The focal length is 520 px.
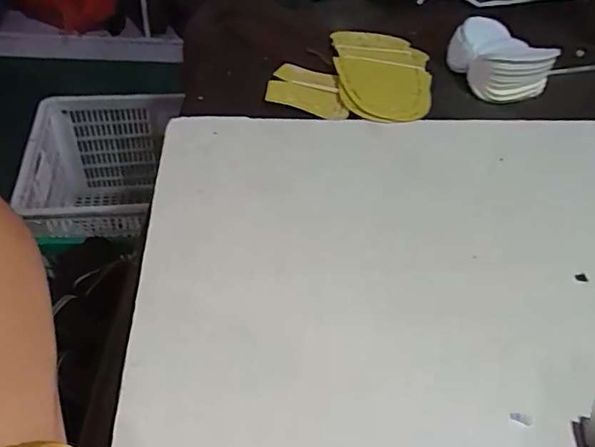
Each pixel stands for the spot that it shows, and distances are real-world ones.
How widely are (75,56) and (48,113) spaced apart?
34.56 inches

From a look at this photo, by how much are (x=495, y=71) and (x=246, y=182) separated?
29.5cm

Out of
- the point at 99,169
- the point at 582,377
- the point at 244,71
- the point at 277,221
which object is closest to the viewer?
the point at 582,377

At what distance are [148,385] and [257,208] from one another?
0.561ft

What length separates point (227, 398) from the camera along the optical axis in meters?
0.29

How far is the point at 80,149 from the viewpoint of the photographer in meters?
1.41

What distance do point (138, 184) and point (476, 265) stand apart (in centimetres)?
129.3

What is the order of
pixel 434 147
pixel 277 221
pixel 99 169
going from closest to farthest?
pixel 277 221, pixel 434 147, pixel 99 169

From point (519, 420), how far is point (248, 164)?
0.28m

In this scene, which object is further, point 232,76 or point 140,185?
point 140,185

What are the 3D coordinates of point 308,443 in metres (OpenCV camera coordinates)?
(0.006, 0.119, 0.278)

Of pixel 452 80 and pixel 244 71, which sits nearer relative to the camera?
pixel 452 80

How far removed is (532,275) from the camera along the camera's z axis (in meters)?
0.38

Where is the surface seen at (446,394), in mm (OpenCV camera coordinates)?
(87, 99, 299)

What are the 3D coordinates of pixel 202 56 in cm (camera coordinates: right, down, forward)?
(-13.1, -23.1, 71.6)

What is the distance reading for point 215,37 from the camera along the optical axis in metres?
0.67

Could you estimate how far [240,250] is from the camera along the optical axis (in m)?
0.38

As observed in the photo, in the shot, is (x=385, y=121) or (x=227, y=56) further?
(x=227, y=56)

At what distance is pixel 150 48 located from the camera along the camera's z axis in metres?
2.09

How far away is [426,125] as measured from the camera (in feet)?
1.63

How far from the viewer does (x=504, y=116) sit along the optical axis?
1.713 ft

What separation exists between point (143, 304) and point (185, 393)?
0.07 metres

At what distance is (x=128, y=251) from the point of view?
3.214ft
